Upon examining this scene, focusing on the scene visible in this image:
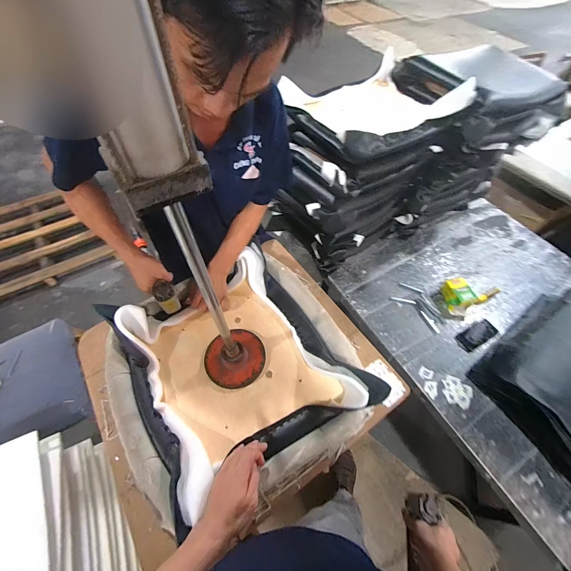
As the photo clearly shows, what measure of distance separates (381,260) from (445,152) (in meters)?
0.484

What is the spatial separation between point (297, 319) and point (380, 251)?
0.777 meters

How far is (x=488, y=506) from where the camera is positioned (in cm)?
132.8

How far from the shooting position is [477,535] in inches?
44.65

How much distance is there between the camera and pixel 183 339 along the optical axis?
71.7 cm

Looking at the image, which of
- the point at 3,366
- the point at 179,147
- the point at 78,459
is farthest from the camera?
the point at 3,366

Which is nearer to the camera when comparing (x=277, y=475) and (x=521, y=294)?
(x=277, y=475)

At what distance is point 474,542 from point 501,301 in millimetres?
981

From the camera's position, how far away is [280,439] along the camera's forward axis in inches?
23.79

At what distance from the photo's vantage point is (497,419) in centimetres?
93.6

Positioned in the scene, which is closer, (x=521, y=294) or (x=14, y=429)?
(x=14, y=429)

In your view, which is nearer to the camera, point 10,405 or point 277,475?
point 277,475

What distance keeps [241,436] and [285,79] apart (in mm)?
1133

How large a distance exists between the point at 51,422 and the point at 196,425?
29.61 inches

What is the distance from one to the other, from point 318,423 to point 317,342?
0.184 m

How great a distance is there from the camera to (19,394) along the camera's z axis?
3.335 ft

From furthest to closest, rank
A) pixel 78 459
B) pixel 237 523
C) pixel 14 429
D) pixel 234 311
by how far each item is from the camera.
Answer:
pixel 14 429 > pixel 78 459 > pixel 234 311 > pixel 237 523

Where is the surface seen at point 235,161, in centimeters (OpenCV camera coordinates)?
(-10.7, -26.4, 59.5)

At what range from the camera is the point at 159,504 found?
0.531 meters

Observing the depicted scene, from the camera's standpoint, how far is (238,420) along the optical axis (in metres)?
0.620

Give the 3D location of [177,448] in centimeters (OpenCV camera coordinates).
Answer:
(-22.1, 33.4, 57.6)

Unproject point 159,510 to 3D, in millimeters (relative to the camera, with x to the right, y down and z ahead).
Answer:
(-238, 425, 528)

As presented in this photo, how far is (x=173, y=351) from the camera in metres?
0.699
